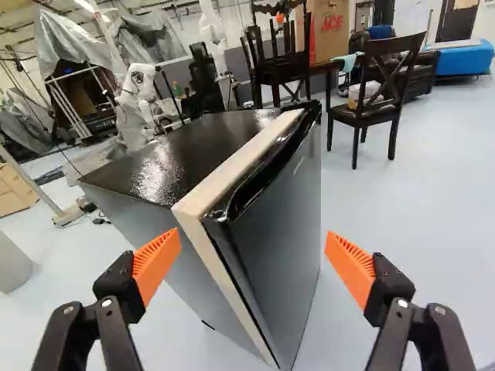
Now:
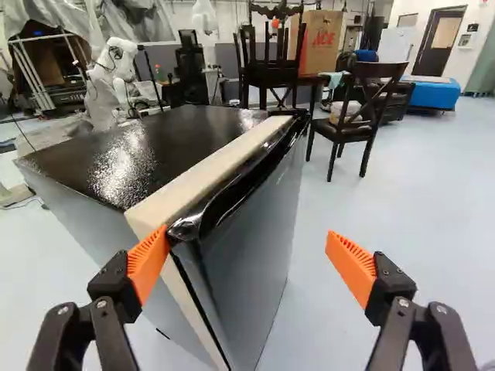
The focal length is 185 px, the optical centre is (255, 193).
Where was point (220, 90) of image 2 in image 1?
[233, 94]
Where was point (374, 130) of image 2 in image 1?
[398, 108]
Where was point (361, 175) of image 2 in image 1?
[390, 158]
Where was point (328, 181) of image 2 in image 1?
[353, 168]
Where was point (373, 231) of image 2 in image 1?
[408, 215]
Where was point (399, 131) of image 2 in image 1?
[428, 104]
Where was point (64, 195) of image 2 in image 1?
[120, 203]
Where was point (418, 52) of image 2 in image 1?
[440, 17]
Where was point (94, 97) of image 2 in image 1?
[124, 120]
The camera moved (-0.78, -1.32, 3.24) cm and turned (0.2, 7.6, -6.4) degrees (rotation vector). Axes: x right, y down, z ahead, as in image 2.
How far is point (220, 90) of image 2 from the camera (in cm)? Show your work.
In image 1: (233, 94)
Lens distortion: small
Corrected for the turn = (233, 94) rotated by (-0.2, -7.6, 6.4) degrees = (219, 90)
Disparity in x = 219 - 220 = -1 px, too small to triangulate
Depth by eye: about 186.6 cm
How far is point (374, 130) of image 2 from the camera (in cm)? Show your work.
In image 1: (398, 108)
Lens distortion: small
Corrected for the turn = (398, 108) rotated by (-0.2, -7.6, 6.4) degrees = (370, 130)
Disparity in x = 370 - 374 = -4 px, too small to triangulate
Depth by eye: about 151.2 cm
